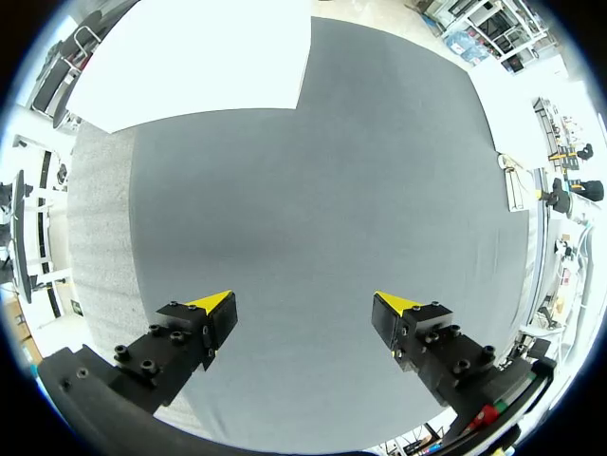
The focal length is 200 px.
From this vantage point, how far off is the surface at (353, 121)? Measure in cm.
29 cm.
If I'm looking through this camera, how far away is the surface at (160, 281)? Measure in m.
Around 0.26 m.
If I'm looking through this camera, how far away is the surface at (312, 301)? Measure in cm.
29 cm.
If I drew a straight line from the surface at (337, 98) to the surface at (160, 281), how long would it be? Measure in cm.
Close to 42 cm.
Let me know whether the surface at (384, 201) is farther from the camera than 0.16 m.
Yes.
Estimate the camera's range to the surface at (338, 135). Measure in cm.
29 cm.
